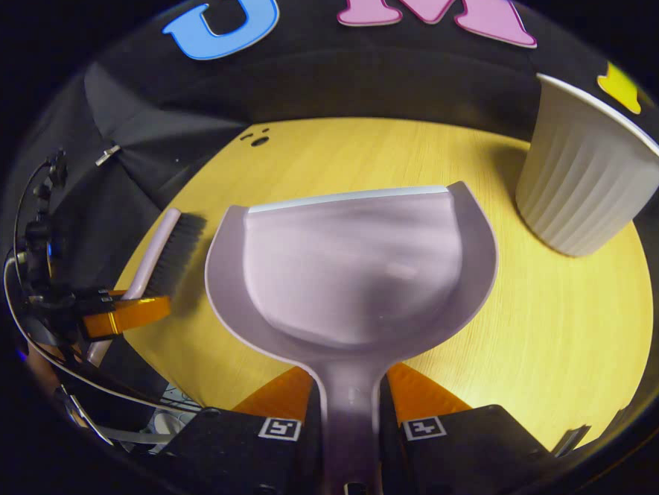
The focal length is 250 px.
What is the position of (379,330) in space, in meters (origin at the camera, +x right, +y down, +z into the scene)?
(0.033, 0.064, 0.151)

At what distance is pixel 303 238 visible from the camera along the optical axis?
193 millimetres

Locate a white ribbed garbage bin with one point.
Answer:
(587, 174)

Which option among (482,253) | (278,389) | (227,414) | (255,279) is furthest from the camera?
(255,279)

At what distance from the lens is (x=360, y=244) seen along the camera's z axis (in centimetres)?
18.0

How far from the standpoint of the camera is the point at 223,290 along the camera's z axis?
0.534ft

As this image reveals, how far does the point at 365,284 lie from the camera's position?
0.168m

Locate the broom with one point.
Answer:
(167, 253)

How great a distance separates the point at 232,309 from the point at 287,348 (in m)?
0.051

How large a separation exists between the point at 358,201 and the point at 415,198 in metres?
0.046

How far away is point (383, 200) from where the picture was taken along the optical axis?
0.590 ft

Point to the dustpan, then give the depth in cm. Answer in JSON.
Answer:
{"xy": [348, 264], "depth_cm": 17.7}

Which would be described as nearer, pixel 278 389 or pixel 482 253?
pixel 278 389

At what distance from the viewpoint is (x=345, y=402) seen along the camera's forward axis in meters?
0.089

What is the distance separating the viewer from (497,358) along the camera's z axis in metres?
0.129

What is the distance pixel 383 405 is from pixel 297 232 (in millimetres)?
154

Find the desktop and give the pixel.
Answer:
(564, 316)

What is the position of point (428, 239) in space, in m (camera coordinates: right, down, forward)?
(0.074, -0.007, 0.168)

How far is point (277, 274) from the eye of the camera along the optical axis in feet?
0.612

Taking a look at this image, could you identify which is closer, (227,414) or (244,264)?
(227,414)

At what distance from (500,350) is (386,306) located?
102 mm
